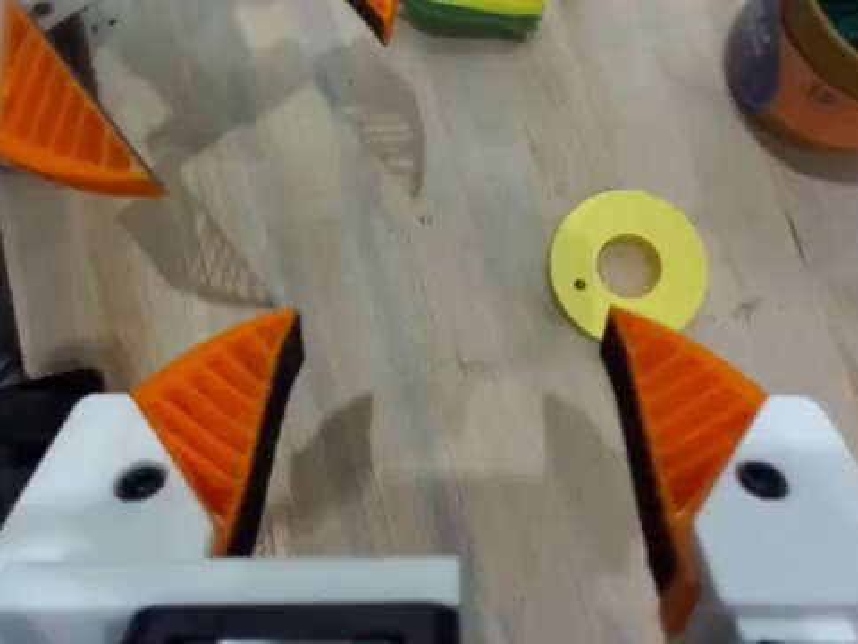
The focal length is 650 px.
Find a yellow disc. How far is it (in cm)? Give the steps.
Pixel: (631, 215)
Opposite edges: (549, 270), (705, 253)
Apparent span = sqrt((705 - 549)^2 + (270 - 253)^2) = 157 px
Actual span: about 8.8 cm
Depth = focal length * actual span / apparent span = 650 * 8.8 / 157 = 36.4 cm
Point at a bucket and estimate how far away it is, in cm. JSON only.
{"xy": [810, 86], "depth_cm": 33.0}
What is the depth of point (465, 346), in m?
0.37
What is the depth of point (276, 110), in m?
0.40
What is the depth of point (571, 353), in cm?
37.1
